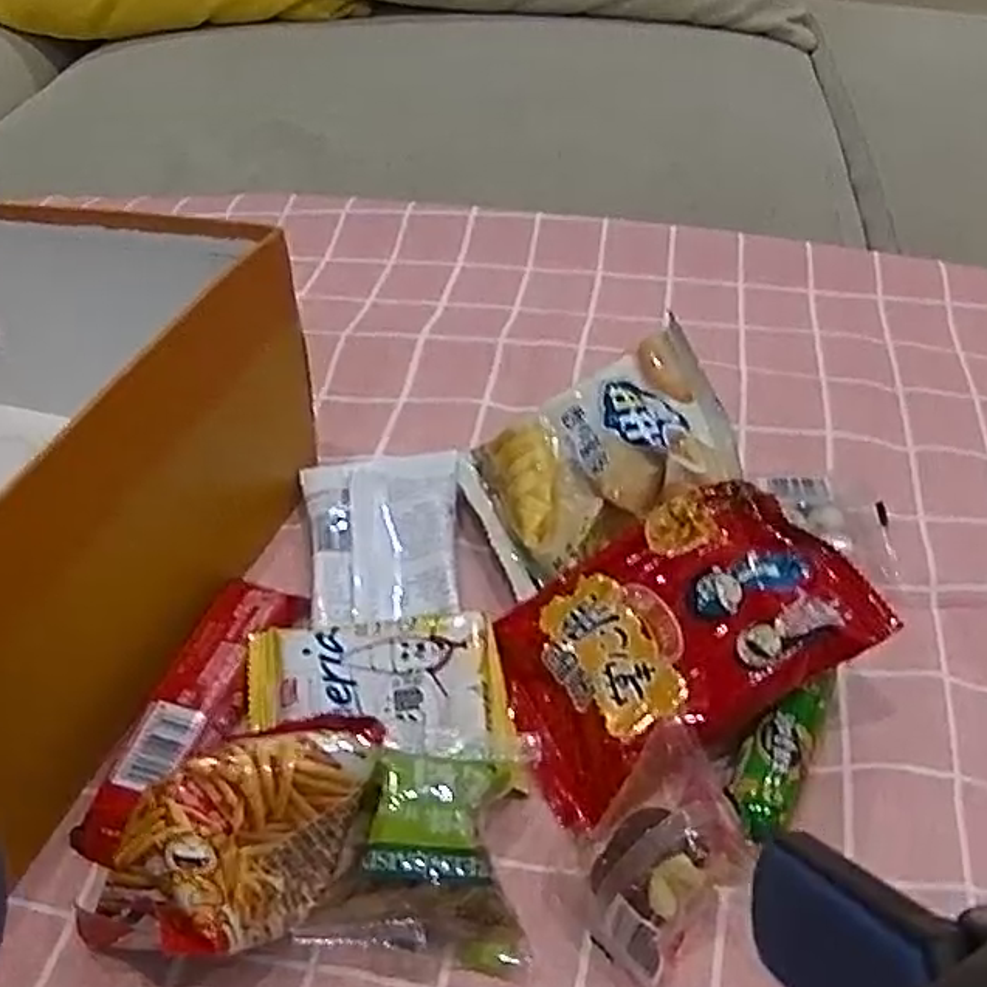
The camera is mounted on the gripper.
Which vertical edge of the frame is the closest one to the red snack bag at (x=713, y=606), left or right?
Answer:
right
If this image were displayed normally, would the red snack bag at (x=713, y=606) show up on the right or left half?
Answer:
right
